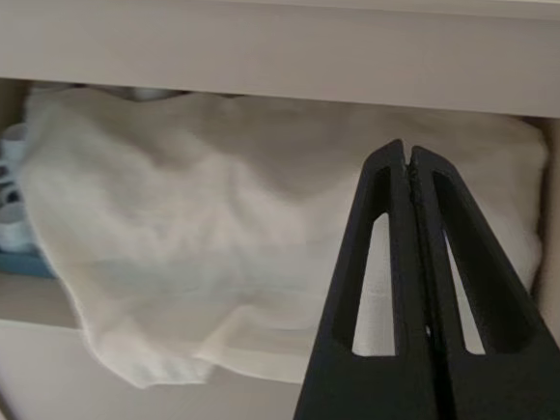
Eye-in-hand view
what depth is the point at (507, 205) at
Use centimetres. Roughly 75.7 centimetres.
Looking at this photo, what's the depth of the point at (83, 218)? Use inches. It's about 35.0 inches away.
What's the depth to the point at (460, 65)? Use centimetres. The depth is 51.2 centimetres.
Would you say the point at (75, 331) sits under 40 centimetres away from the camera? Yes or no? No.
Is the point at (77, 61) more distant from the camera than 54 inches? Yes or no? No.
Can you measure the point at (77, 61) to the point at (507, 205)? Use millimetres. Best guess: 506 millimetres.
